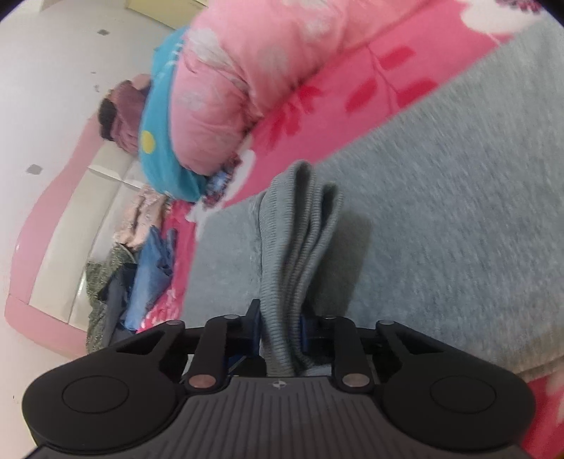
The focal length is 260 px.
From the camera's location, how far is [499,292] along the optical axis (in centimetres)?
8.4

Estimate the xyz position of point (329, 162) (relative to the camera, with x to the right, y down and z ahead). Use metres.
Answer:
(0.043, -0.069, 0.220)

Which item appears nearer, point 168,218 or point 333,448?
point 333,448

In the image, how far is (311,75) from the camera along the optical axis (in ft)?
1.150

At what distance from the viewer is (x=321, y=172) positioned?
223 mm

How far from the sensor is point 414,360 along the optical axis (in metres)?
0.064

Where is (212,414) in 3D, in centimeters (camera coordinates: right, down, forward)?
(-1.5, 3.7, 4.7)

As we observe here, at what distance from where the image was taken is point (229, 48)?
0.314 m

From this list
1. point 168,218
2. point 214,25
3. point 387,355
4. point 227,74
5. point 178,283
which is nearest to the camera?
point 387,355

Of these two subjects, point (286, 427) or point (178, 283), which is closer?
point (286, 427)

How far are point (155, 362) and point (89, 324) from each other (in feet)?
3.004

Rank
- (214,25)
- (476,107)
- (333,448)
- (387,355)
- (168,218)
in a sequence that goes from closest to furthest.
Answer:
(333,448) < (387,355) < (476,107) < (214,25) < (168,218)

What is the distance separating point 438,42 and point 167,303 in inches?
22.76

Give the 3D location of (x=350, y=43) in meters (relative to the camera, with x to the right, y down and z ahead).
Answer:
(0.100, -0.282, 0.285)

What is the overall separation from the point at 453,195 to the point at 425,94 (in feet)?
0.417

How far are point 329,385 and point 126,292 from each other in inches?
27.01

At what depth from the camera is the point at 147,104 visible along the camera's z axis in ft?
1.635

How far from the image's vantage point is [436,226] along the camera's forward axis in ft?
0.409

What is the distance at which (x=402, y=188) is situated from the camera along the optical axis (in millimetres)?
155

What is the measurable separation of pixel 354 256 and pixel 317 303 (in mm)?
39

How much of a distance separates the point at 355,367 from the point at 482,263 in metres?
0.084

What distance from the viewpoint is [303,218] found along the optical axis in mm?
131

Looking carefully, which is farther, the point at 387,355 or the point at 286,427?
the point at 387,355
